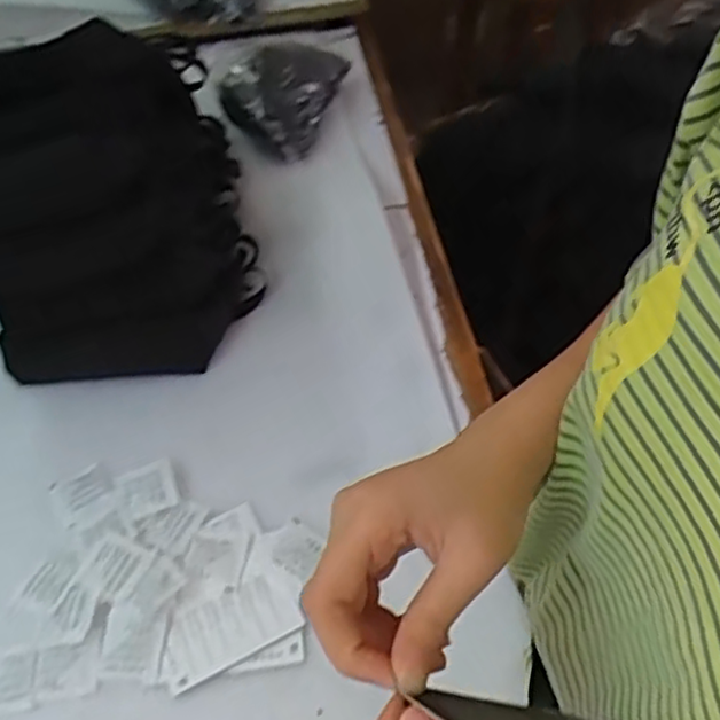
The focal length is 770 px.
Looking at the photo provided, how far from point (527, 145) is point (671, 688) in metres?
0.92

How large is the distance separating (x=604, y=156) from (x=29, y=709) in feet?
3.28

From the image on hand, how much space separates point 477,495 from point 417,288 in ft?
1.24

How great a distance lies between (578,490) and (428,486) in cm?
9.2

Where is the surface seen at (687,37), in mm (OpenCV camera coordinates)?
(495, -488, 1167)

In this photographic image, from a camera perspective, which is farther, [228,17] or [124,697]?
[228,17]

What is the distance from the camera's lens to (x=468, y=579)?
0.979 feet

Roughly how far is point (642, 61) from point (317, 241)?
67.7cm

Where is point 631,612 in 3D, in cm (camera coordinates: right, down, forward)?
(10.8, 10.0, 30.6)

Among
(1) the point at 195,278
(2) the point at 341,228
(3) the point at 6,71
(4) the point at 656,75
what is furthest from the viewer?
(4) the point at 656,75

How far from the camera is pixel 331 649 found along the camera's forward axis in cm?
28.0

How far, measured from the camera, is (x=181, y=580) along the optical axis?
504mm

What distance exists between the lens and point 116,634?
19.16 inches

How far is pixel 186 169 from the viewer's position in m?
0.63

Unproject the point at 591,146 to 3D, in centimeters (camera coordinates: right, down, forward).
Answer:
(33.2, -30.7, 110.8)

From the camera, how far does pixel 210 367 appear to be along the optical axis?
61.5cm

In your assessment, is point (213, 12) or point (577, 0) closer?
point (213, 12)

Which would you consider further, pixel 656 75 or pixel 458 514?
pixel 656 75

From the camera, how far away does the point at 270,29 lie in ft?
2.72

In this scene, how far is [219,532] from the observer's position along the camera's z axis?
1.734 feet

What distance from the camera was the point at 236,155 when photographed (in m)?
0.75

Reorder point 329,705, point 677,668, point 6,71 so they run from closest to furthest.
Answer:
point 677,668 → point 329,705 → point 6,71

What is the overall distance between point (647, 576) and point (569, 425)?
0.251 feet
